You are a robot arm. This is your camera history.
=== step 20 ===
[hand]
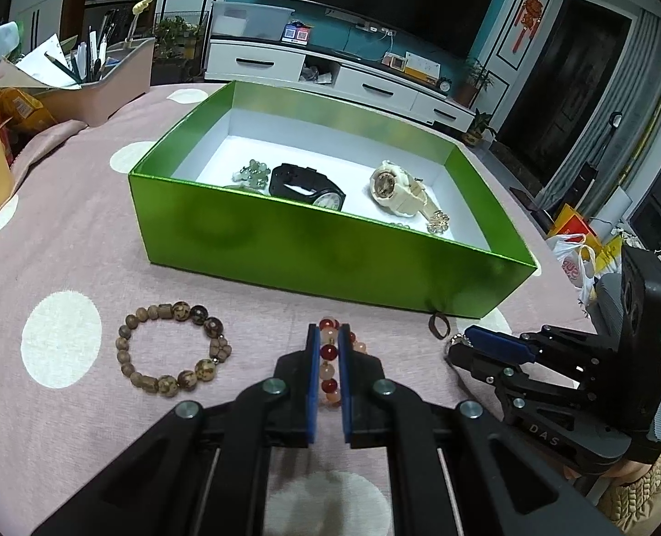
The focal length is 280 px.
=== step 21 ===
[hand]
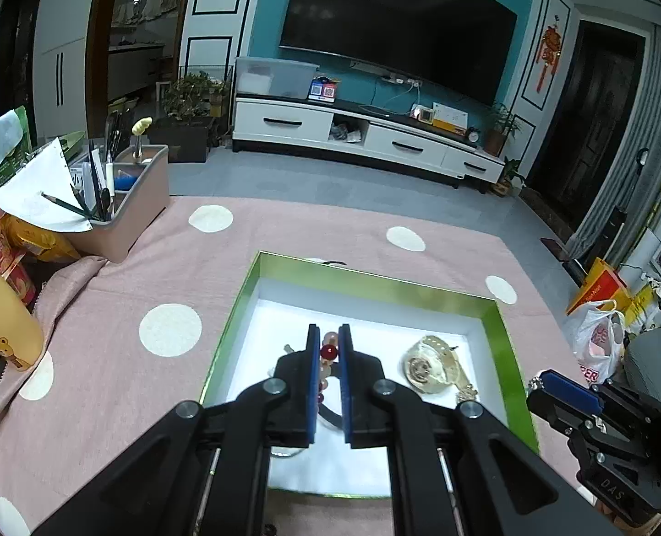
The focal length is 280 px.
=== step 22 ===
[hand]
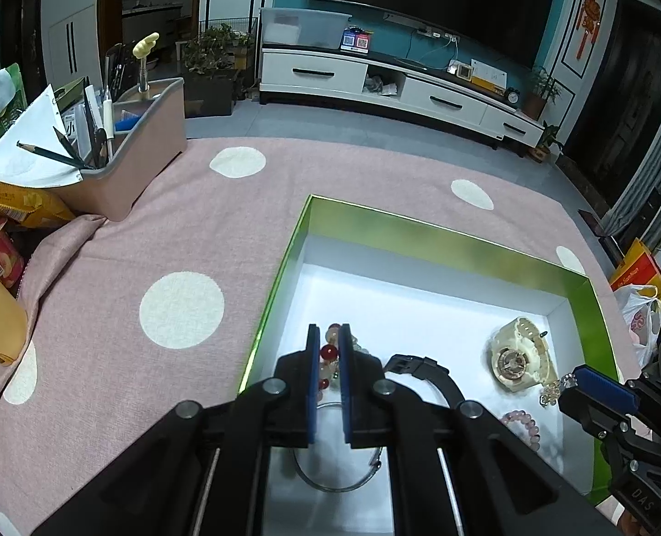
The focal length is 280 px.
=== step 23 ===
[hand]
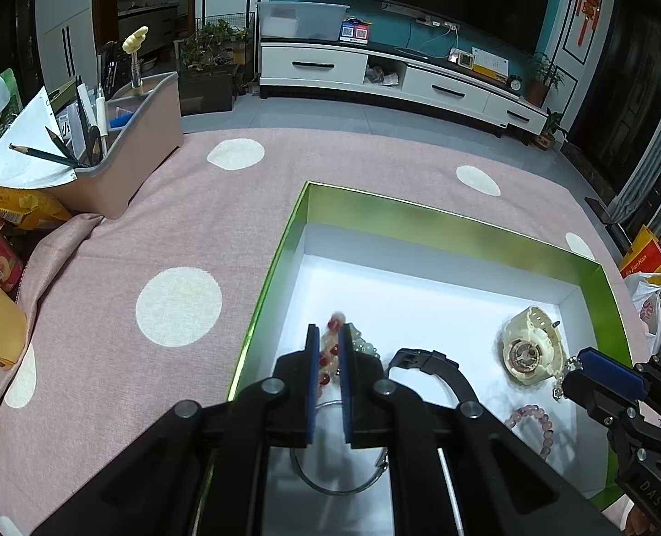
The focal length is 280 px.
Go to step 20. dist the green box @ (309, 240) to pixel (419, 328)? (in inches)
Roughly 4 in.

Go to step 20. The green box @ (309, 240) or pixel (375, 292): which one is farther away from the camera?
That's pixel (375, 292).

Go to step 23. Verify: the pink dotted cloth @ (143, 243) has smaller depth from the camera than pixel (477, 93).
yes

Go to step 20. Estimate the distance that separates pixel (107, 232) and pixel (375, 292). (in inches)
About 8 in apart.

